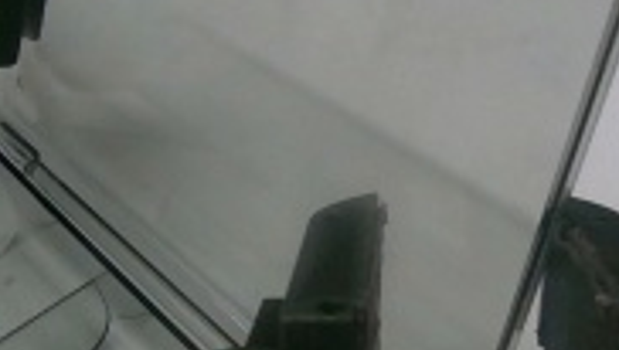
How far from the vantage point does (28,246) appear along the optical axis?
0.835ft

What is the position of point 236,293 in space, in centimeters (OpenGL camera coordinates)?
(-1.4, -2.4, -15.1)

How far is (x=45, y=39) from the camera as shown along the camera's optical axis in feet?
0.650

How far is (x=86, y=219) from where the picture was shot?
19.5 centimetres

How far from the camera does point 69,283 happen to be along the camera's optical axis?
240mm

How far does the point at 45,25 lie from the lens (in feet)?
0.647

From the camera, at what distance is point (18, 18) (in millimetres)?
192

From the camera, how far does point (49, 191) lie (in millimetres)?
207

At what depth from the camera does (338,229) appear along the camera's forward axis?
93 mm

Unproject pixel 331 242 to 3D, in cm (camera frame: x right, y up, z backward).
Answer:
(0.3, -0.8, -8.9)

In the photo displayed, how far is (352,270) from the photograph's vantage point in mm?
83

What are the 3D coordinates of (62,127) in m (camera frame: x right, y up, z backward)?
(-0.063, 0.012, -0.200)
